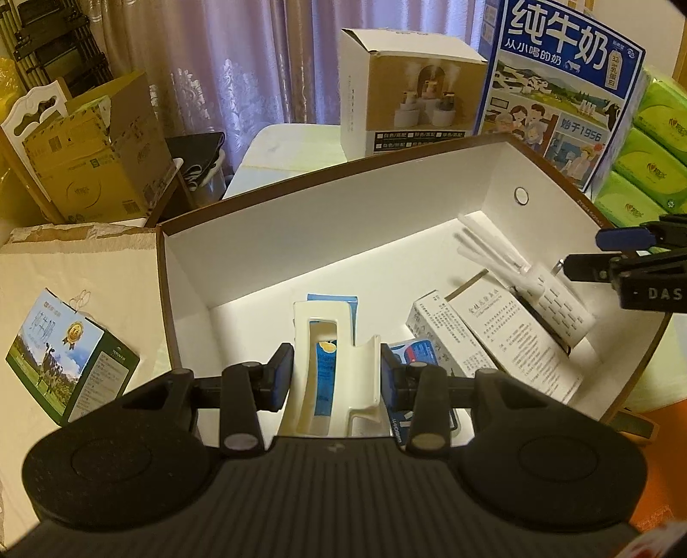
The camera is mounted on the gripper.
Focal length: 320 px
Input: Is it the cream plastic holder at 326,348 or the white wireless repeater at 554,295 that's farther from the camera?
Output: The white wireless repeater
Input: The brown-edged white box at 326,223 closer than 0.7 m to the lens?
Output: Yes
Input: Compute the depth of the surface at 529,475 in camera coordinates. [metres]
Output: 0.043 m
Input: Going by depth from the camera, is the surface at 217,387 the nearer one relative to the surface at 292,293?
Output: Yes
Input: Out of the surface at 168,161 and the surface at 434,101, which one is the farther away?
Output: The surface at 168,161
Input: What's the camera depth reading for the surface at 143,38? [metres]
Output: 0.938 m
